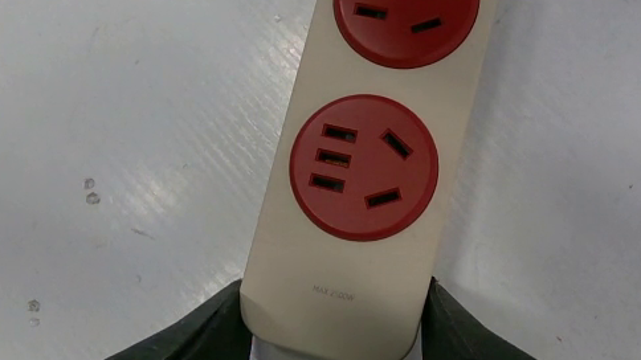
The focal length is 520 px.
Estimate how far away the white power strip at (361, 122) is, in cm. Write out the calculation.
True size: about 4.5 cm
Edges: (291, 105), (461, 148)
Size in pixels = sqrt((461 - 291)^2 + (148 - 105)^2) = 175 px
Distance = focal length * true size / size in pixels = 520 * 4.5 / 175 = 13.4 cm
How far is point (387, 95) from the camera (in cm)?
13.1
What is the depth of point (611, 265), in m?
0.15
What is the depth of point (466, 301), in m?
0.15
